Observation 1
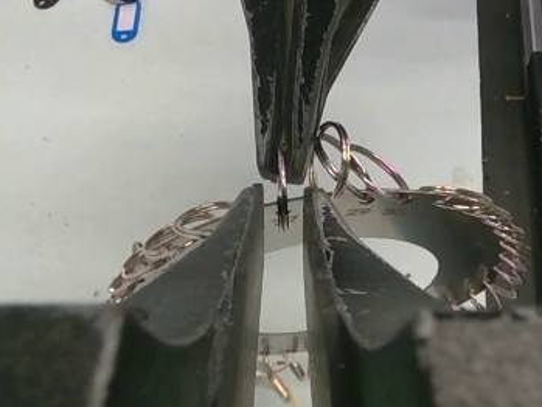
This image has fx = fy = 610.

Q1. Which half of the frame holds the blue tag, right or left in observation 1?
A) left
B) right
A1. A) left

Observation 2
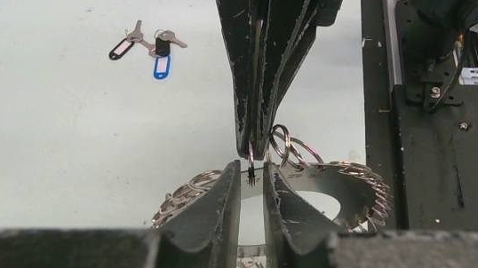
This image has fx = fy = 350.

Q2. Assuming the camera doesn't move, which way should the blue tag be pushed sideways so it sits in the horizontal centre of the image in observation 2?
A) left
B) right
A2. B) right

